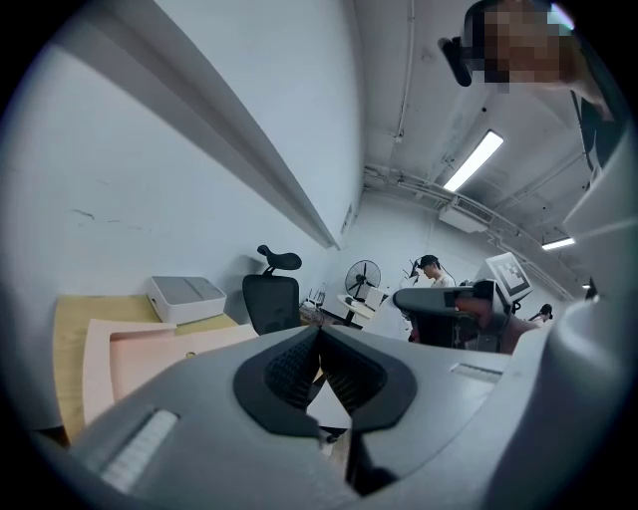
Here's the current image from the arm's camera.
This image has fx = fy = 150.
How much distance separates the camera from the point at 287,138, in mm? 627 mm.
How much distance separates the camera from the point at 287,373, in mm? 70 mm.
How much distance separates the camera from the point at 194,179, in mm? 460 mm.
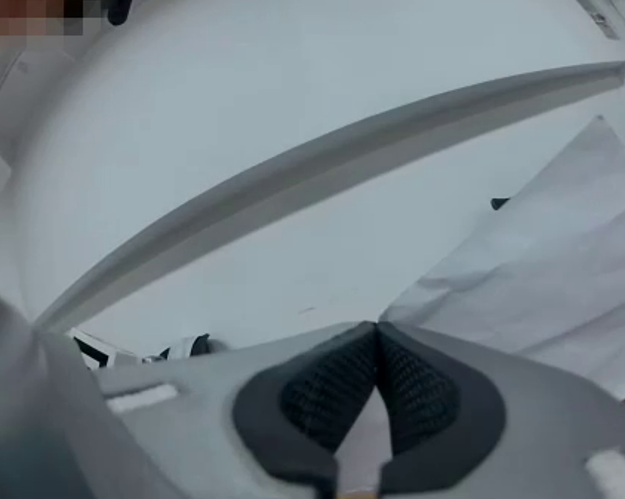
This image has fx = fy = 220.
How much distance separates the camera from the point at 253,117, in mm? 717 mm.
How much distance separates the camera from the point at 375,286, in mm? 830 mm.
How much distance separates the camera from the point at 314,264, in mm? 873 mm.
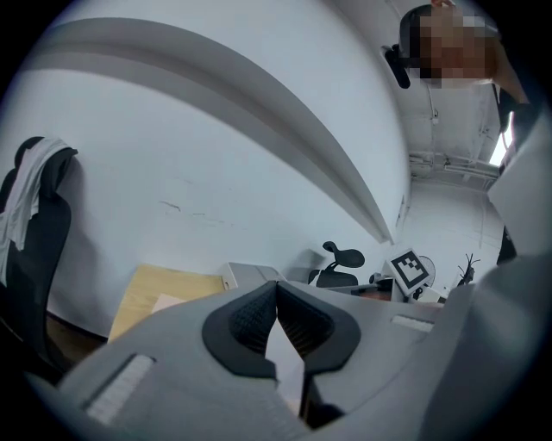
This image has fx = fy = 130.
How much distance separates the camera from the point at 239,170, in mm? 492 mm.
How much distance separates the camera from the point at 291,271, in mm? 807 mm.
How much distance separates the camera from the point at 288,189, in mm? 638 mm.
